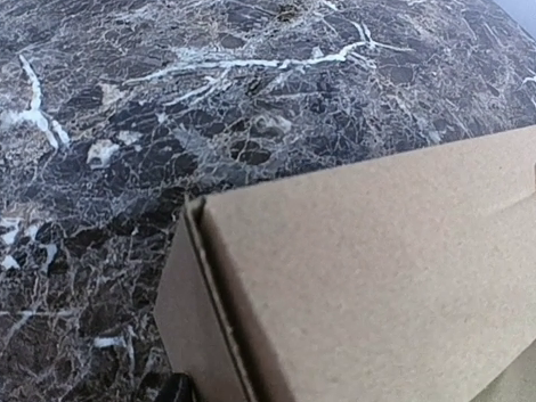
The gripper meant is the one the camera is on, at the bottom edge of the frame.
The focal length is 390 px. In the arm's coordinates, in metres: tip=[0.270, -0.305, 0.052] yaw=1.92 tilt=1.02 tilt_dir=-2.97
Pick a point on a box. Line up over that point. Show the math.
Box: pixel (355, 309)
Where the gripper would land: (251, 389)
Gap right in the image ≈ 0.000 m
Gap up in the image ≈ 0.009 m
Image right, in the arm's axes = (cos(yaw), sin(yaw)) = (cos(1.92), sin(1.92)) = (-0.342, 0.940)
Image up, in the arm's axes = (-sin(yaw), cos(yaw)) = (-0.940, -0.342)
Move = gap right × image right + gap up × image up = 0.000 × (-0.342, 0.940) + 0.009 × (-0.940, -0.342) = (-0.008, -0.003) m
Target = tip + move = (0.270, -0.305) + (-0.008, -0.003) = (0.262, -0.308) m
Length of the move = √((-0.008)² + (-0.003)²) = 0.009 m
Lined up before moving (within 0.02 m)? 0.009 < 0.02, so yes
